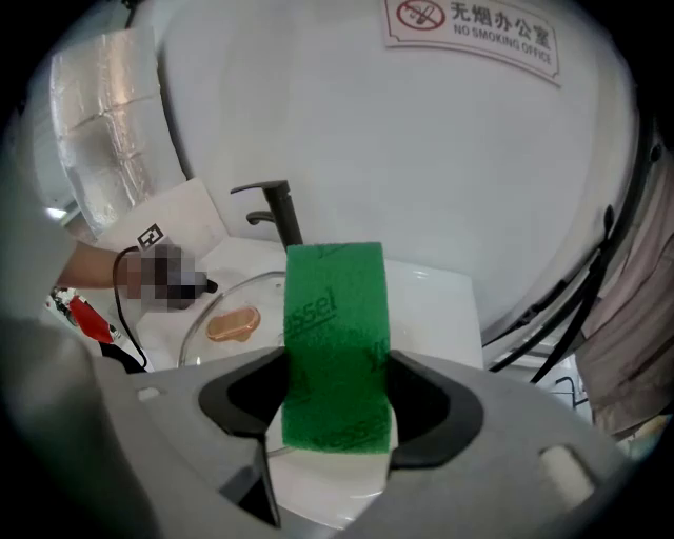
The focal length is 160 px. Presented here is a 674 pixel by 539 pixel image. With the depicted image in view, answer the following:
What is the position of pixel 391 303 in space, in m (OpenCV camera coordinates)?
(0.085, 0.060, 0.249)

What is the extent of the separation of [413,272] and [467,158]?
205 mm

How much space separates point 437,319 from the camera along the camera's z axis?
216 millimetres

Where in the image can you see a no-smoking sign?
(472, 30)

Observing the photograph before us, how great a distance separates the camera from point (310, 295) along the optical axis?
10.0cm

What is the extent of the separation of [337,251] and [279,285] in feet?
0.790

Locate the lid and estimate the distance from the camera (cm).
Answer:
(237, 316), 16.7 cm

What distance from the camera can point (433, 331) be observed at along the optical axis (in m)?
0.206

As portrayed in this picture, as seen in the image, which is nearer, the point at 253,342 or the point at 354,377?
the point at 354,377

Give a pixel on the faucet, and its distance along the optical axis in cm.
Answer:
(276,211), 24.2 cm

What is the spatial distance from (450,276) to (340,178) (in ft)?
0.866

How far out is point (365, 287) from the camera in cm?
10.0

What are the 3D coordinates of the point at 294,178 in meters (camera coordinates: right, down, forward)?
(-0.089, -0.177, 0.289)

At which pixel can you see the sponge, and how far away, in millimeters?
(334, 347), 93 millimeters

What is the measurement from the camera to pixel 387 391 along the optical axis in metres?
0.086

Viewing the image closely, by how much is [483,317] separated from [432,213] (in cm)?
27.8

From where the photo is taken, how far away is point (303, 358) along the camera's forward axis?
91 mm

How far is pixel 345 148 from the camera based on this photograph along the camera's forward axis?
218 millimetres

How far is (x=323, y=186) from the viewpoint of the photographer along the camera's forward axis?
27.8cm

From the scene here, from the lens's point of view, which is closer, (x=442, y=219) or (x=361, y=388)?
(x=361, y=388)

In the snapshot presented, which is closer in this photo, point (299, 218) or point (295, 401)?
point (295, 401)
